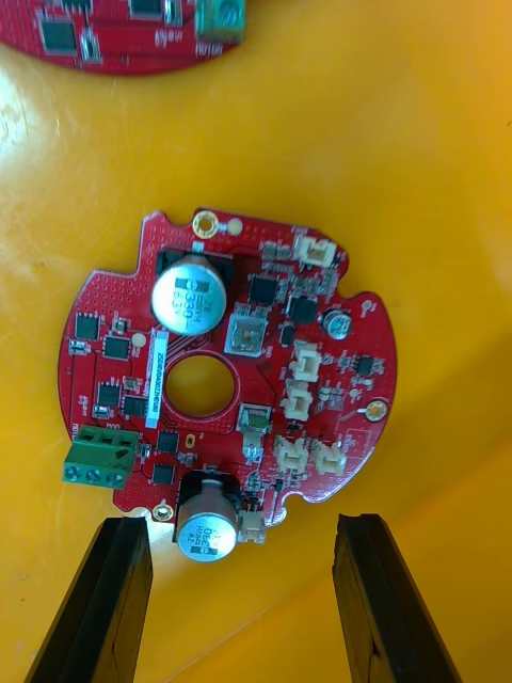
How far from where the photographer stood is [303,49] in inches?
3.88

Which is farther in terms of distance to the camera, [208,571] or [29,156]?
[208,571]

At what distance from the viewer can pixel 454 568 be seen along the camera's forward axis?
14.0 centimetres

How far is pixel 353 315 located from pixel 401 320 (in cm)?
2.9

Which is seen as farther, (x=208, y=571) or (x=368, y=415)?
(x=208, y=571)

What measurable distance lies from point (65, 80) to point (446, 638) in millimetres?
185

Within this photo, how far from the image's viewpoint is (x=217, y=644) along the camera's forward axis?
0.159 meters

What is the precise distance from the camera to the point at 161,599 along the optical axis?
5.78 inches

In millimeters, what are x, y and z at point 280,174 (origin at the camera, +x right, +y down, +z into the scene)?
(9, -40, 108)

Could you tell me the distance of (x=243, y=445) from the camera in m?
0.113

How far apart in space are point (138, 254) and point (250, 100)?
0.046m

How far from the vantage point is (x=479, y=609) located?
0.129 meters

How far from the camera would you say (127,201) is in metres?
0.101

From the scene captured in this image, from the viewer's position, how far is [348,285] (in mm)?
122

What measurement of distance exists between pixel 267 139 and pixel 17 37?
0.185 feet

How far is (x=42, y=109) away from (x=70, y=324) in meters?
0.049

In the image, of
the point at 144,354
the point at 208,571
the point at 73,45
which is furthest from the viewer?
the point at 208,571

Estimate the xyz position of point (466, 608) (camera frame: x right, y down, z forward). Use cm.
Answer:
(7.0, 8.8, 13.1)

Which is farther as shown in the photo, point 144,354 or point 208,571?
point 208,571

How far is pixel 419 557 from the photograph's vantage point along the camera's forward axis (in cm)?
14.7

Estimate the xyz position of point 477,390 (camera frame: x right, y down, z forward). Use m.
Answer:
(0.081, 0.021, 0.145)

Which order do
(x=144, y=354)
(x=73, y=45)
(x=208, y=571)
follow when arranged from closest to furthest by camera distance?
(x=73, y=45) → (x=144, y=354) → (x=208, y=571)

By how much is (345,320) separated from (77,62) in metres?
0.083
